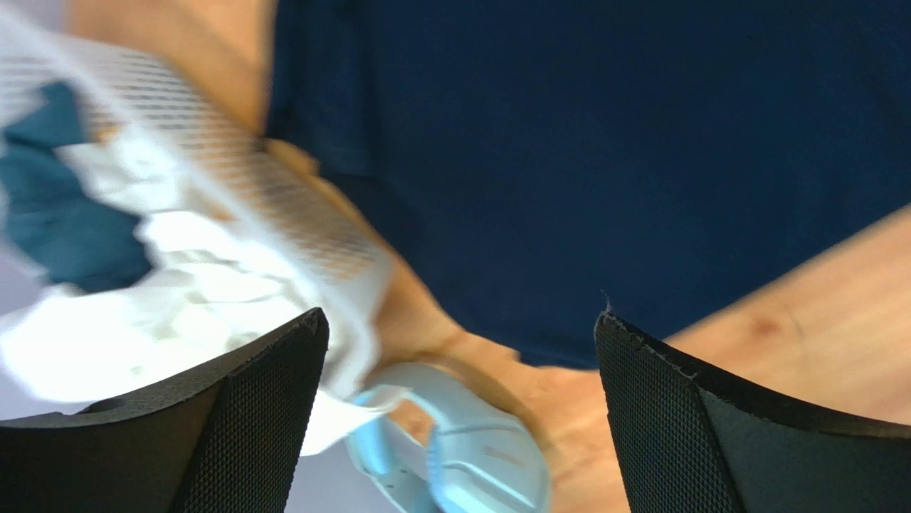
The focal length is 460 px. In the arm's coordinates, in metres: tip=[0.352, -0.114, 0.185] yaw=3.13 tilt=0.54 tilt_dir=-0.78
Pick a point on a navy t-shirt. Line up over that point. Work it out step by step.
Navy t-shirt: at (589, 152)
Spot straight below the gripper: (573, 163)
Offset right in the picture ~ 0.008 m
Offset up in the picture ~ 0.008 m
Picture right, in the arm's axes = (cos(yaw), sin(yaw)) = (cos(3.13), sin(3.13)) = (-1.000, 0.012)
Picture up, in the arm's axes = (-sin(yaw), cos(yaw)) = (-0.012, -1.000)
Move = offset right * picture right + offset up * picture up = 0.008 * (-1.000, 0.012) + 0.008 * (-0.012, -1.000) = (-0.008, -0.008) m
New position = tip + move = (0.352, -0.114) + (-0.008, -0.008) = (0.344, -0.122) m
Distance to move = sqrt((-0.008)**2 + (-0.008)**2) = 0.011 m
Lined up before the move (within 0.02 m)? 0.011 < 0.02, so yes
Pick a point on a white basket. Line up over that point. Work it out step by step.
White basket: at (137, 97)
Spot straight below the gripper: (573, 163)
Offset right in the picture ~ -0.281 m
Offset up in the picture ~ 0.033 m
Picture right, in the arm's axes = (cos(yaw), sin(yaw)) = (cos(3.13), sin(3.13)) = (-1.000, 0.012)
Picture up, in the arm's axes = (-sin(yaw), cos(yaw)) = (-0.012, -1.000)
Move = offset right * picture right + offset up * picture up = -0.281 * (-1.000, 0.012) + 0.033 * (-0.012, -1.000) = (0.281, -0.036) m
New position = tip + move = (0.352, -0.114) + (0.281, -0.036) = (0.633, -0.150) m
Distance to move = sqrt(0.281**2 + (-0.036)**2) = 0.283 m
Lined up before the move (within 0.02 m)? 0.283 >= 0.02, so no
